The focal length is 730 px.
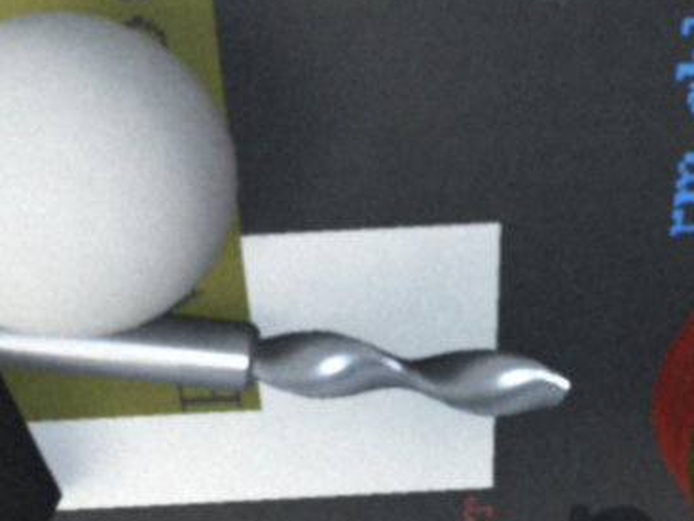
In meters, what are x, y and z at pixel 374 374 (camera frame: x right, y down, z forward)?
(0.004, 0.018, 0.118)

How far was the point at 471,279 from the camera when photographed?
12.1 centimetres

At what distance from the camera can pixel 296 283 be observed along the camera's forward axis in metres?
0.121

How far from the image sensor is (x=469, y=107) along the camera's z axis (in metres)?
0.109

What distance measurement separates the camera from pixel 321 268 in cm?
12.0

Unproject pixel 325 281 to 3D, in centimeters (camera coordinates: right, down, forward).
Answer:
(-0.4, 0.3, 12.1)

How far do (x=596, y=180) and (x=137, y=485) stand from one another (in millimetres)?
98

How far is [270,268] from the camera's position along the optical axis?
4.71 inches

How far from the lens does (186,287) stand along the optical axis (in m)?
0.090

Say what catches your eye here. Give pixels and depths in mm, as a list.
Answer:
- ball (61, 175): 74 mm

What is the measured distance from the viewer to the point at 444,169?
0.113m

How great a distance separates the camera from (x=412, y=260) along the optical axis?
11.9cm
